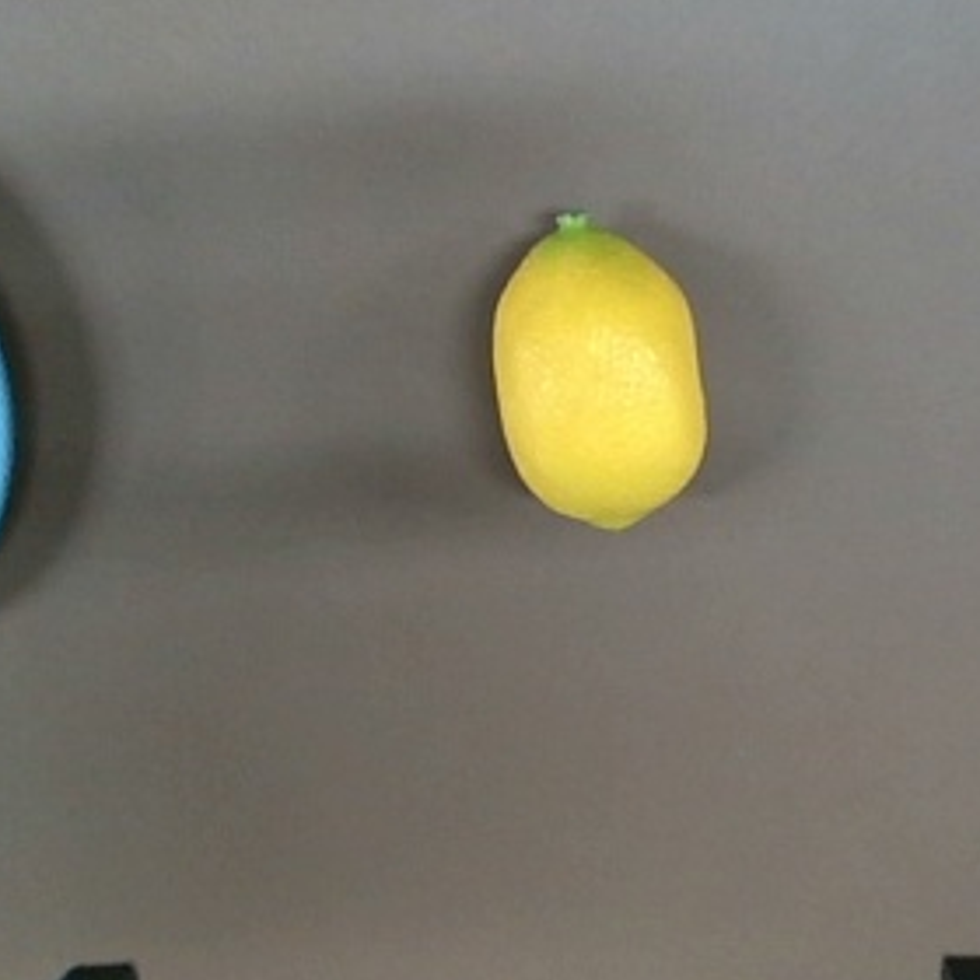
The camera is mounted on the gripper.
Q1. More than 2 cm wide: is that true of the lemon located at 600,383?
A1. Yes.

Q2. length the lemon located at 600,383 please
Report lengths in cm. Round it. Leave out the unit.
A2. 9

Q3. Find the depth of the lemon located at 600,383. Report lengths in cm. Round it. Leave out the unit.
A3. 37

